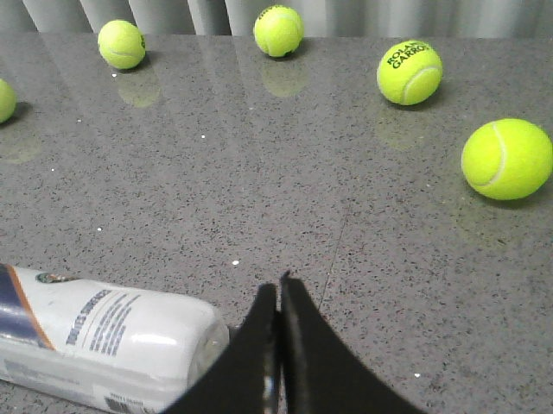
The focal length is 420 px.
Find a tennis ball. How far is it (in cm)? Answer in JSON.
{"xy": [409, 71], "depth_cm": 43.5}
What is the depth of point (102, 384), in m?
0.229
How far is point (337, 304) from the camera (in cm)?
30.4
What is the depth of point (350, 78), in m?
0.536
